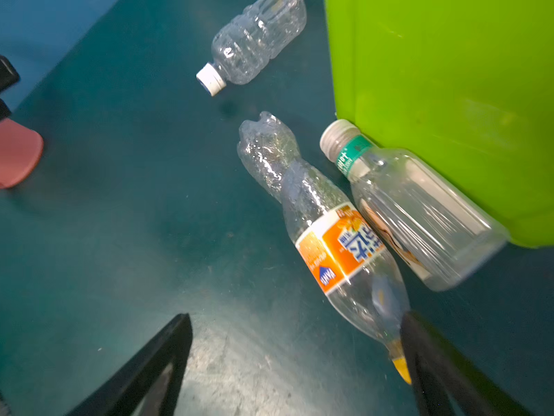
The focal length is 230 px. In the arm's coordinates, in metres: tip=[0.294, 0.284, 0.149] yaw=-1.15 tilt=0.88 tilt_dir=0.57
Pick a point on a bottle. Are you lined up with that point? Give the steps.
Bottle: pixel (252, 39)
Where the gripper would land, going straight down: (314, 309)
Error right in the picture ≈ -0.055 m
Error up in the picture ≈ 0.271 m
Picture right, in the arm's axes = (cos(yaw), sin(yaw)) = (cos(-1.15), sin(-1.15)) = (0.408, -0.913)
Picture up, in the arm's axes = (-sin(yaw), cos(yaw)) = (0.913, 0.408)
Move = error right × picture right + error up × picture up = -0.055 × (0.408, -0.913) + 0.271 × (0.913, 0.408) = (0.225, 0.161) m
Target = tip + move = (0.294, 0.284) + (0.225, 0.161) = (0.519, 0.445) m
Length of the move = √(0.225² + 0.161²) = 0.277 m
Lined up (within 0.02 m)? 0.277 ≥ 0.02, so no
